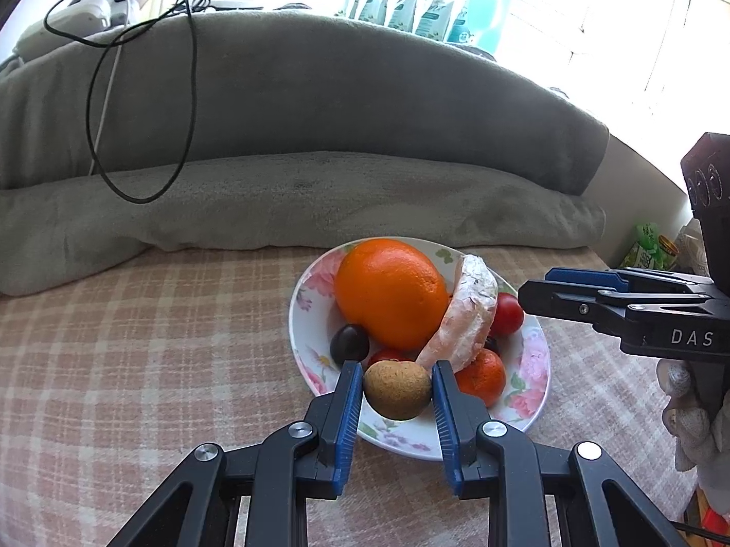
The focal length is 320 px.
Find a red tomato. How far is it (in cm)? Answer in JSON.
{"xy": [508, 314], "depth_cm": 21.3}
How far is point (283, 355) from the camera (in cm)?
19.4
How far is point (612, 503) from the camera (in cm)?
4.9
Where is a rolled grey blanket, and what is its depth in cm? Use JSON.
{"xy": [301, 194], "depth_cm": 23.9}
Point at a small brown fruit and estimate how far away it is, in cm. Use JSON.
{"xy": [397, 391], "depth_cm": 11.0}
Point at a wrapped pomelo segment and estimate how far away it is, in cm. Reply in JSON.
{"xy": [468, 312], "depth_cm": 17.1}
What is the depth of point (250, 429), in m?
0.153
